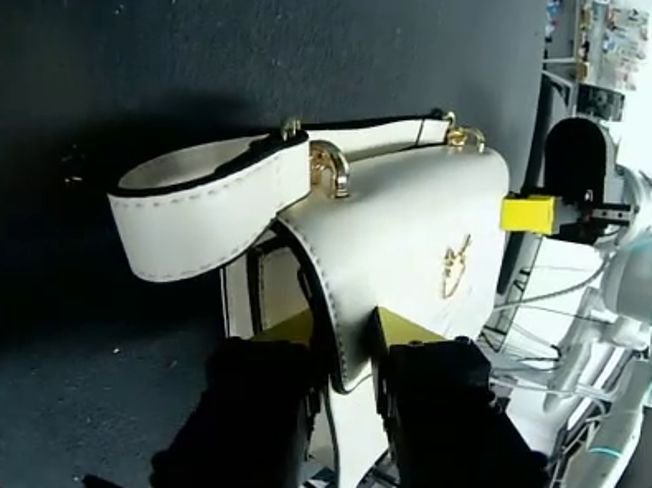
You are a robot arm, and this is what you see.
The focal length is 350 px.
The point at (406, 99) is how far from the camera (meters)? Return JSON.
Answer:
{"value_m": 0.17}
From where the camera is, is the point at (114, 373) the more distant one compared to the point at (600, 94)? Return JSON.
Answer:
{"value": false}
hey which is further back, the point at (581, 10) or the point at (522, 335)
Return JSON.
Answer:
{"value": "point at (522, 335)"}
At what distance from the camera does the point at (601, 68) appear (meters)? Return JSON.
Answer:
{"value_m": 3.17}
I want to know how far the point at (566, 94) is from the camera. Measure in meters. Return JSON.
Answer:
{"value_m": 3.41}
